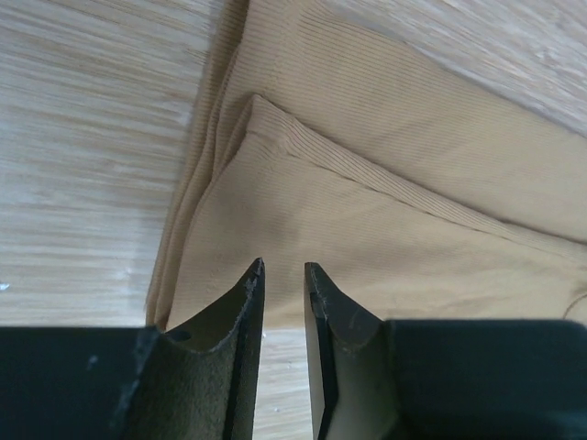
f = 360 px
Where does the ribbed tan cloth at (345, 155) sit, left or right, with respect to the gripper? Format: JSON
Answer: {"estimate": "right"}
Still short of the ribbed tan cloth at (345, 155) after the jaws advance 4 inches straight ahead? Format: JSON
Answer: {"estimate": false}
